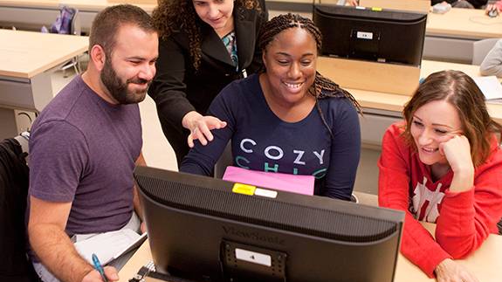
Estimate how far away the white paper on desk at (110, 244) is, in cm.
141.4
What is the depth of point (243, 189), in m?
0.809
